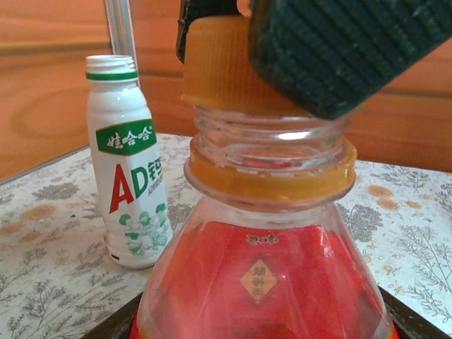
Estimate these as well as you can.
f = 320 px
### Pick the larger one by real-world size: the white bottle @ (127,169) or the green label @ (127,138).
the white bottle

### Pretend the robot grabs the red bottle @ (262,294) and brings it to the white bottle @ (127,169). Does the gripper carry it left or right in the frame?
left

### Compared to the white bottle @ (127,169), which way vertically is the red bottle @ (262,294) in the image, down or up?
down

